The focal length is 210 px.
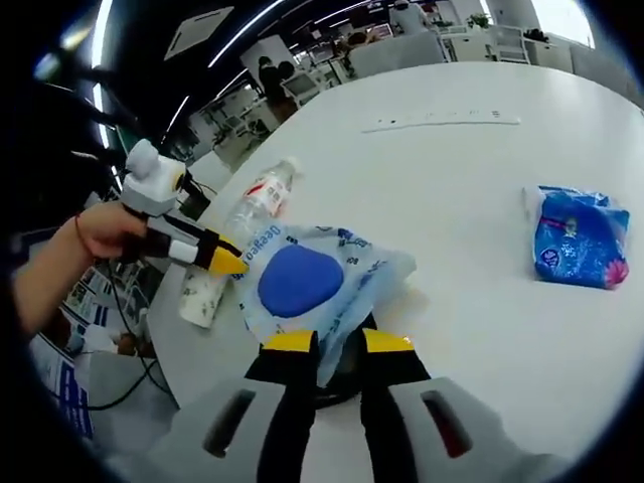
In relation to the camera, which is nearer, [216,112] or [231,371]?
[231,371]

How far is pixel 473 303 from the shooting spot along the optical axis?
128mm

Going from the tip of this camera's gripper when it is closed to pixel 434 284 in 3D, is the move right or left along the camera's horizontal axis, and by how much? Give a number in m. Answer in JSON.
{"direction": "right", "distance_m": 0.070}

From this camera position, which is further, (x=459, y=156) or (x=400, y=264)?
(x=459, y=156)

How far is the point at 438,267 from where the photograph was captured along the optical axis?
0.160m

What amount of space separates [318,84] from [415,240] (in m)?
2.723

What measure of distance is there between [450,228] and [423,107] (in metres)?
0.313

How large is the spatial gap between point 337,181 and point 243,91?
226.11 inches

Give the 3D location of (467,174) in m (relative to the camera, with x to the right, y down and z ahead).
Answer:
(0.154, -0.069, 0.200)

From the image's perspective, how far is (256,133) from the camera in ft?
13.136

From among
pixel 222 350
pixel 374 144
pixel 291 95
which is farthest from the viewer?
pixel 291 95

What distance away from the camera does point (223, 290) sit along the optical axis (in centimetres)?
27.5

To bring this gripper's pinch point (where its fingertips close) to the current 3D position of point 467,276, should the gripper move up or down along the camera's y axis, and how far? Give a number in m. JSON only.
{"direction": "up", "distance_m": 0.023}

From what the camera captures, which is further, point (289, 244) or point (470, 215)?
point (289, 244)

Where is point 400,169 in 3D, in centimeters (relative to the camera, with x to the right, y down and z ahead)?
(8.9, -8.5, 25.6)

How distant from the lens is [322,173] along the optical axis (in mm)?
340

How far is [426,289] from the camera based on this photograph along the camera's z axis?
0.509 ft

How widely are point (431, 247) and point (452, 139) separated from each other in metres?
0.185

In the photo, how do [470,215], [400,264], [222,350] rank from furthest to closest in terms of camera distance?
1. [222,350]
2. [470,215]
3. [400,264]

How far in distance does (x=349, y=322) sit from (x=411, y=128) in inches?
12.89

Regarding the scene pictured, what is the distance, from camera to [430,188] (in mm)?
215

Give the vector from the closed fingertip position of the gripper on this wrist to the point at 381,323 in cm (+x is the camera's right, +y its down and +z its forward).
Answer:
(2.8, 1.5, 2.8)

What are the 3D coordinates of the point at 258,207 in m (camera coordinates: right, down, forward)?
(-0.106, -0.039, 0.287)

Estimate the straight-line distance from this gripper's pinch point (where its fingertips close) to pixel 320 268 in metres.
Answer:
0.055

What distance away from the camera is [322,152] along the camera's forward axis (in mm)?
393

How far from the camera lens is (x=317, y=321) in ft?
0.452

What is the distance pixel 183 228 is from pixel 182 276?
0.240 meters
